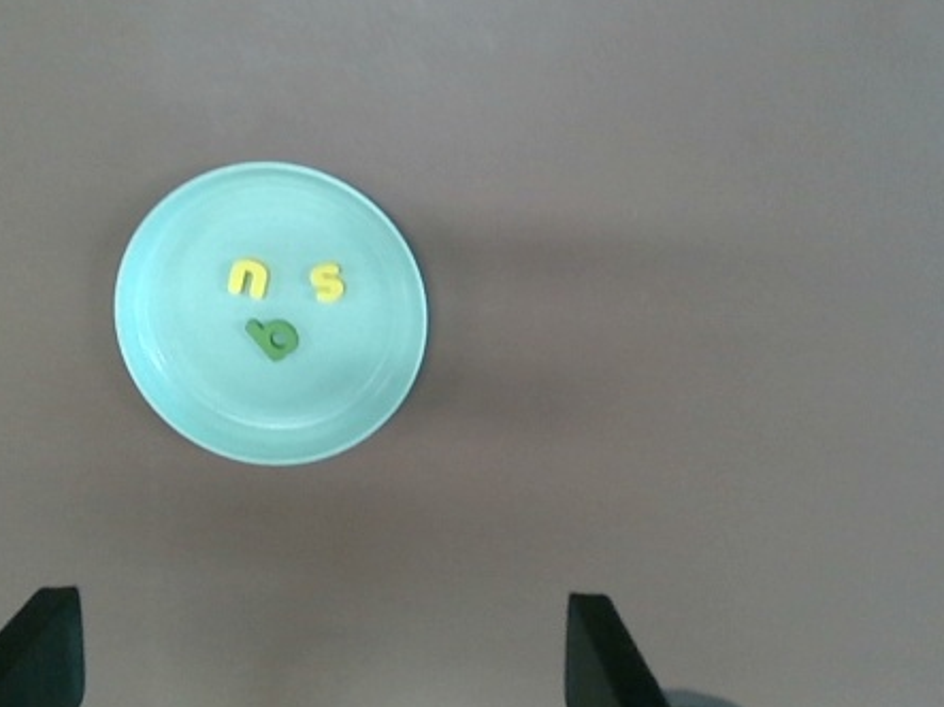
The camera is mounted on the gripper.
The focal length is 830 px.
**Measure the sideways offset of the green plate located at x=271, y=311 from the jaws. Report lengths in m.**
Left: 0.061 metres.

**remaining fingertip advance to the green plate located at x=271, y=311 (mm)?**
384 millimetres.

